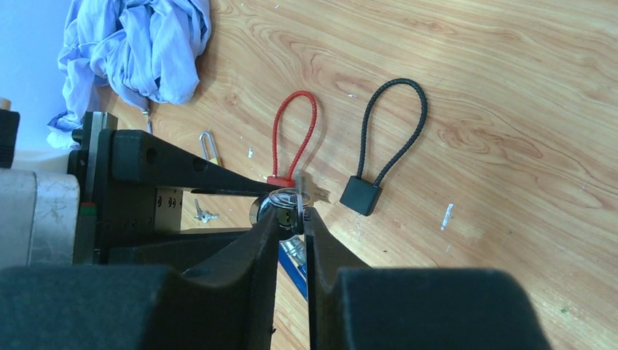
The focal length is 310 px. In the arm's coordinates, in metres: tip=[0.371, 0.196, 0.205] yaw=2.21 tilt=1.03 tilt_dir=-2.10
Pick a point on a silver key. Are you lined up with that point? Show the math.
Silver key: at (205, 215)
Where the gripper would land if it went straight down: (298, 213)
Error right in the image: about -0.298 m
Error up in the image: about -0.031 m
Image right, in the arm's axes = (cos(yaw), sin(yaw)) = (cos(2.21), sin(2.21)) = (-0.597, 0.803)
Image up, in the arm's axes = (-sin(yaw), cos(yaw)) = (-0.803, -0.597)
Move = error right * image right + error up * image up = -0.298 * (-0.597, 0.803) + (-0.031) * (-0.803, -0.597) = (0.203, -0.221) m
Target = tip + move = (0.371, 0.196) + (0.203, -0.221) = (0.574, -0.025) m
Length of the move = sqrt(0.203^2 + (-0.221)^2) = 0.300 m
Lined up (within 0.02 m)? 0.300 >= 0.02, so no
